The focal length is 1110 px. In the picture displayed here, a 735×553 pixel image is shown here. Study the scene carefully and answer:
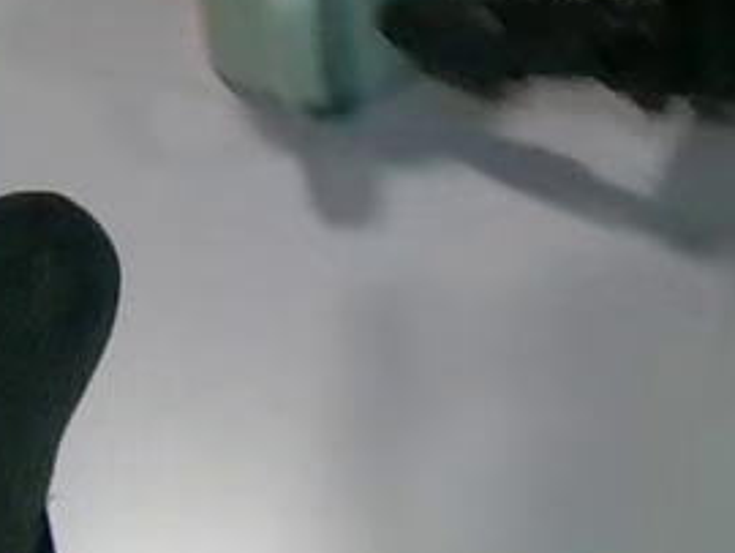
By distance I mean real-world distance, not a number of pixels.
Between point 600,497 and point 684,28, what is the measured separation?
11.5 centimetres

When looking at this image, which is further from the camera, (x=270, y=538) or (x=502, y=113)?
(x=502, y=113)

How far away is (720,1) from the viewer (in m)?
0.26

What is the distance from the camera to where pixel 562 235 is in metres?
0.30

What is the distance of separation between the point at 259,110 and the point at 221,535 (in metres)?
0.14

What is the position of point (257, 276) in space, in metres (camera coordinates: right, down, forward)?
(-0.029, 0.000, 0.291)

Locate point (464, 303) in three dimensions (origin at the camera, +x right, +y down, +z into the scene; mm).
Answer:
(24, 7, 281)

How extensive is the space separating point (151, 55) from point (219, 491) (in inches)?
6.37

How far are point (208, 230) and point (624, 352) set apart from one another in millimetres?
114

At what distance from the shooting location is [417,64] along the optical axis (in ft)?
1.02

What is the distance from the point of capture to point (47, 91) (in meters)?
0.34

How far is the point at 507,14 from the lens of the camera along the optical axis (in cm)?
29.0

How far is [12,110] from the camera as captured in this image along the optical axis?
340mm

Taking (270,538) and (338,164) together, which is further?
(338,164)

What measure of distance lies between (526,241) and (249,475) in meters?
0.10

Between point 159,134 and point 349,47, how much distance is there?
2.46 inches

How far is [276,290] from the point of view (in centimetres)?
28.7

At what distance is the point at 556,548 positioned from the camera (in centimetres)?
23.6

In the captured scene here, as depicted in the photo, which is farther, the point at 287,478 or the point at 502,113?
the point at 502,113

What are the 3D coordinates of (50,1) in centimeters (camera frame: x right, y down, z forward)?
(-11.1, -9.5, 37.9)

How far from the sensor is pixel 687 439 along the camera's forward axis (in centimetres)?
25.1
